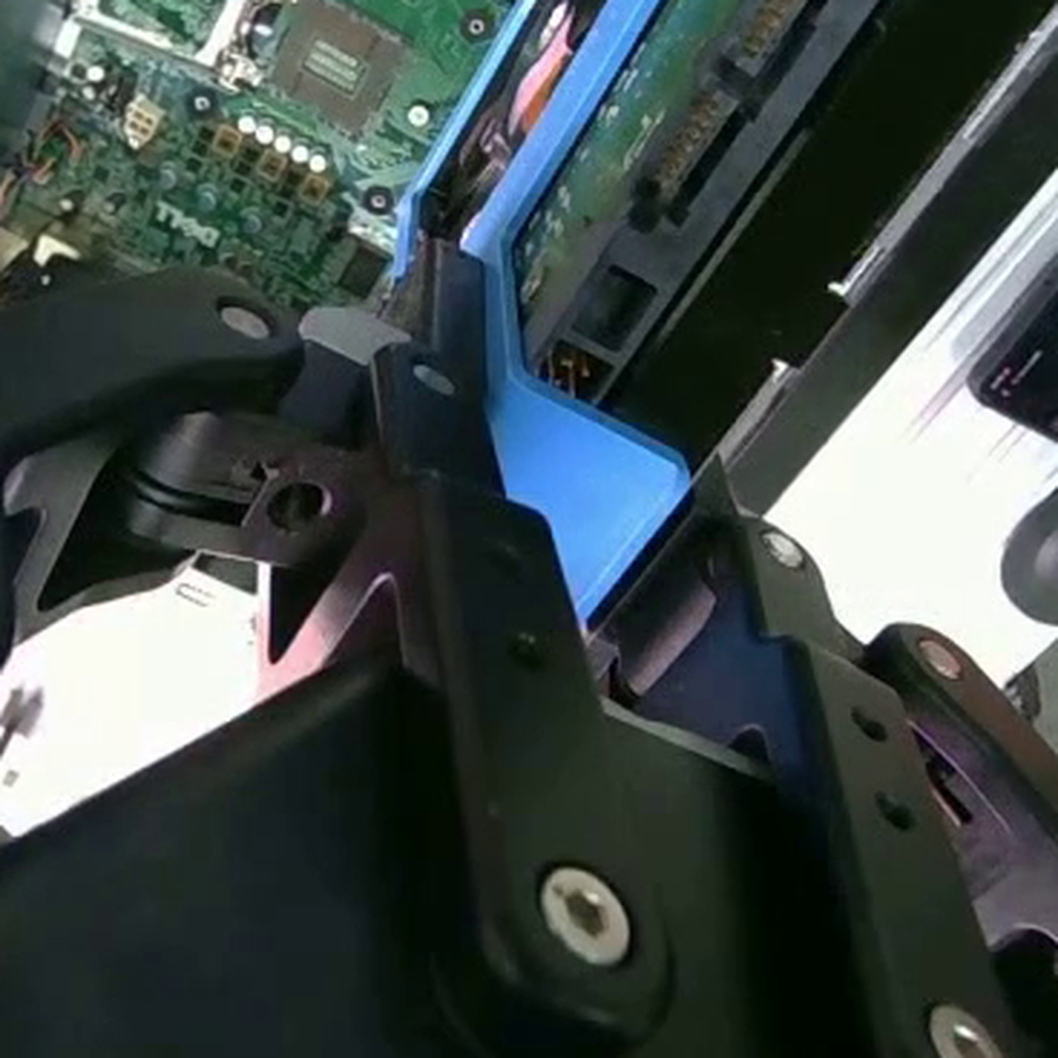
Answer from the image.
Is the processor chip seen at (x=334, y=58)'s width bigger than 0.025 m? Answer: Yes
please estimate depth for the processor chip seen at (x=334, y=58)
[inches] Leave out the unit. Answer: 16.2
